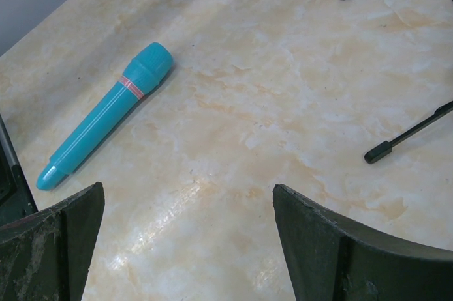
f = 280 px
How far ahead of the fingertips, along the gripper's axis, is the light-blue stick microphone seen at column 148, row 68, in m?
0.224 metres

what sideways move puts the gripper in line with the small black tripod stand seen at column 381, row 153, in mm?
right by 161 millimetres

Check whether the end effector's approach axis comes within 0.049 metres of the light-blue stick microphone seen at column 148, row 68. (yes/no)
no

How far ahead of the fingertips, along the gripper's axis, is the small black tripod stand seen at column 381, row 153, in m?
0.070 metres

